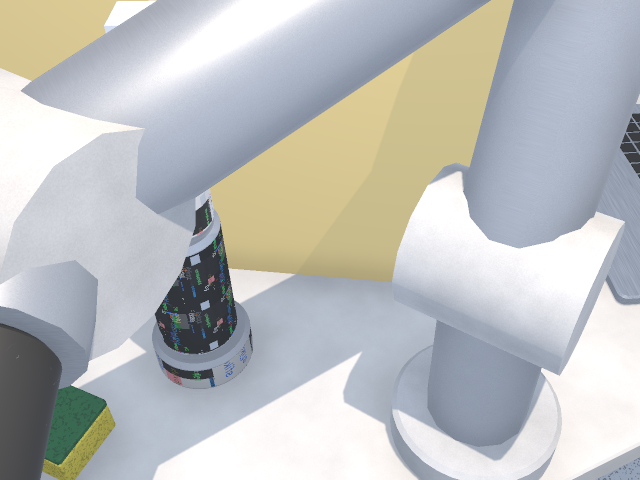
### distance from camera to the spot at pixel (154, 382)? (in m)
0.610

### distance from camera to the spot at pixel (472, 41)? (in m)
0.500

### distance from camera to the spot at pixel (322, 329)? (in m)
0.646

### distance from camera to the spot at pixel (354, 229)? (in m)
0.644

